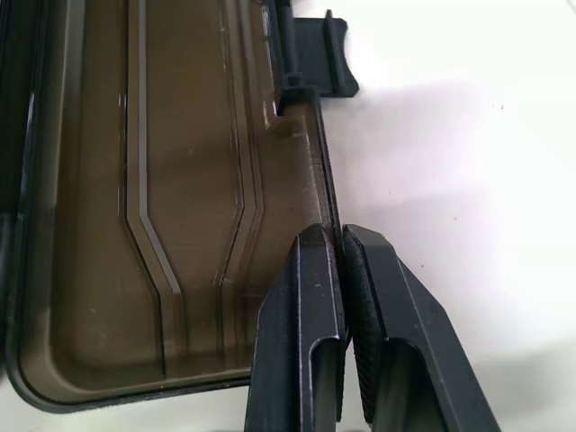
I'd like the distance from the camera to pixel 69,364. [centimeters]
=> I'd estimate 8.7cm.
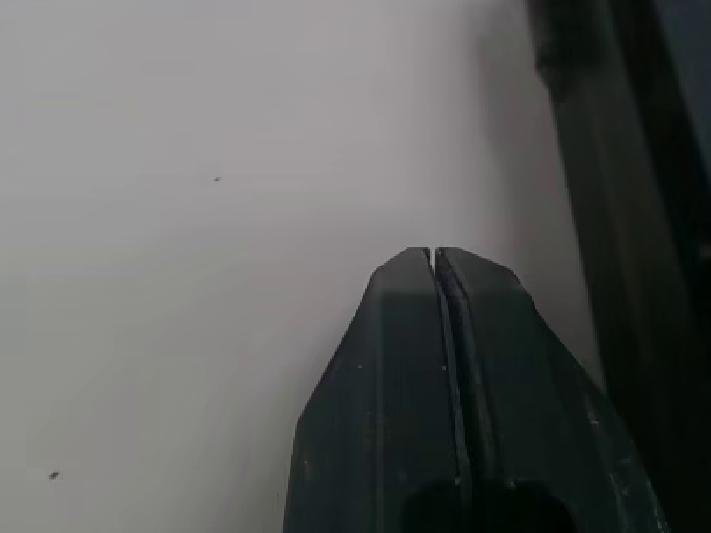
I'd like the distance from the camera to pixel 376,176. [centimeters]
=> I'd estimate 11.3cm.
